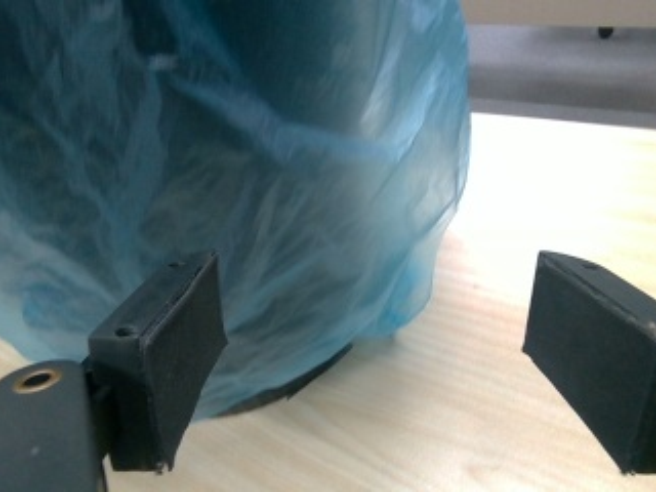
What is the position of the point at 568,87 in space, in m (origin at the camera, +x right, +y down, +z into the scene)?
(0.932, -0.614, 1.701)

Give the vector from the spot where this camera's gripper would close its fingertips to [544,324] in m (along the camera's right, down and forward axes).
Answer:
(0.034, 0.010, -0.021)

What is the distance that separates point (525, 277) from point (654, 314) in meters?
0.242

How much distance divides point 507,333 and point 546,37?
2.248 m

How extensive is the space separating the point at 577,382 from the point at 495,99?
6.042ft

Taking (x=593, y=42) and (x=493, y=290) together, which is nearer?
(x=493, y=290)

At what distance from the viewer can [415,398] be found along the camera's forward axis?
25.0cm

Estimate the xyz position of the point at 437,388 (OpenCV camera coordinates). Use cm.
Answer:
(6.3, 8.1, 25.3)

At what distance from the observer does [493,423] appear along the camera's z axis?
9.20 inches

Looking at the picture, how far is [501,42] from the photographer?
2.093 meters

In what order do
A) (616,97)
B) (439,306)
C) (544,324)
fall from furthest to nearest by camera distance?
1. (616,97)
2. (439,306)
3. (544,324)

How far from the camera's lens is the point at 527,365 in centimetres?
25.3

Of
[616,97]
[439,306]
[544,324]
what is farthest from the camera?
[616,97]

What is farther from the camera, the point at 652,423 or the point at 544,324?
the point at 544,324

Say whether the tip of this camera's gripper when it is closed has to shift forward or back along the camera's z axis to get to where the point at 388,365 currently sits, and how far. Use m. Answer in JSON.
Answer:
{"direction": "forward", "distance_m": 0.156}

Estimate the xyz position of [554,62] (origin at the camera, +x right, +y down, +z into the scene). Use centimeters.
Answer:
(96.0, -77.8, 186.5)

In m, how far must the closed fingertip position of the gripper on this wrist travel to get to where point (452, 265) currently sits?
0.218

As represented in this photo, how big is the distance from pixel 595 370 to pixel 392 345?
0.205 m

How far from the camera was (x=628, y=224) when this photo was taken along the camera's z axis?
316 mm

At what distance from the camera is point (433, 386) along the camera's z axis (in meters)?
0.254

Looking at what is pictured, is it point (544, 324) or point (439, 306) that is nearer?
point (544, 324)

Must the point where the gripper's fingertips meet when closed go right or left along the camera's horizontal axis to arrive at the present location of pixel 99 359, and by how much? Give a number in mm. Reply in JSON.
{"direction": "left", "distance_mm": 43}

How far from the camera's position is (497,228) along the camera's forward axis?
33.5cm

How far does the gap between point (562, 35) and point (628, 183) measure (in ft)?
6.916

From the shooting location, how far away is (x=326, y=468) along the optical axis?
0.765ft

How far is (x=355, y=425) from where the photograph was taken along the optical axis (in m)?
0.246

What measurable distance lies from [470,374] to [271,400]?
11.7 centimetres
